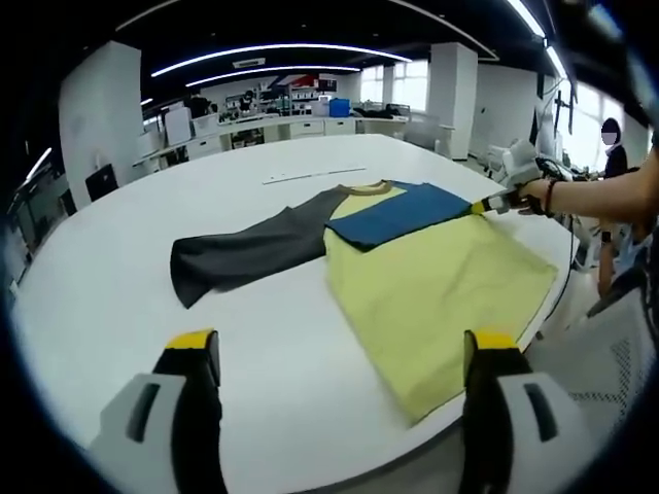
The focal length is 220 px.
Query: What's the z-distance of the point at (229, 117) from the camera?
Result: around 407.0 centimeters
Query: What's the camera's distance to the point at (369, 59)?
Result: around 494.1 centimeters
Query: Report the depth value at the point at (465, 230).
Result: around 35.0 centimeters
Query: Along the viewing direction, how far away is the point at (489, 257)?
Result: around 28.8 centimeters
